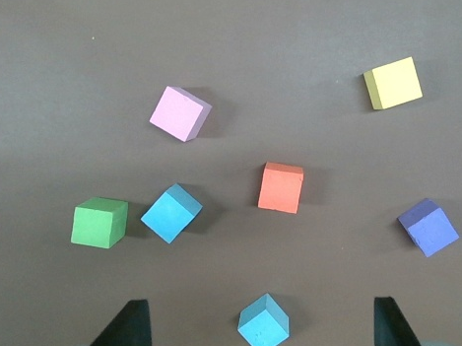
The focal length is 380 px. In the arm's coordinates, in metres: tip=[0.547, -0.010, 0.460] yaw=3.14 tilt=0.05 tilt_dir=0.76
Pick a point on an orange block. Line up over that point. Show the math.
Orange block: at (282, 181)
Where the gripper would land: (288, 158)
Offset right in the picture ~ -0.008 m
Offset up in the picture ~ -0.026 m
Picture right, in the arm's axes = (cos(yaw), sin(yaw)) = (cos(3.14), sin(3.14)) = (-1.000, 0.002)
Picture up, in the arm's axes = (-sin(yaw), cos(yaw)) = (-0.002, -1.000)
Move = offset right * picture right + offset up * picture up = -0.008 * (-1.000, 0.002) + (-0.026) * (-0.002, -1.000) = (0.008, 0.026) m
Goal = tip + move = (0.547, -0.010) + (0.008, 0.026) = (0.555, 0.016) m
Distance to move = sqrt(0.008**2 + 0.026**2) = 0.027 m
Lined up before moving (within 0.02 m)? 0.027 >= 0.02, so no
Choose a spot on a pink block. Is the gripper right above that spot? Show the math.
Pink block: at (181, 112)
Where the gripper would land: (288, 158)
Offset right in the picture ~ -0.151 m
Offset up in the picture ~ 0.078 m
Picture right, in the arm's axes = (cos(yaw), sin(yaw)) = (cos(3.14), sin(3.14)) = (-1.000, 0.002)
Picture up, in the arm's axes = (-sin(yaw), cos(yaw)) = (-0.002, -1.000)
Move = offset right * picture right + offset up * picture up = -0.151 * (-1.000, 0.002) + 0.078 * (-0.002, -1.000) = (0.151, -0.078) m
Goal = tip + move = (0.547, -0.010) + (0.151, -0.078) = (0.698, -0.088) m
Distance to move = sqrt(0.151**2 + (-0.078)**2) = 0.170 m
Lined up (within 0.02 m)? 0.170 >= 0.02, so no
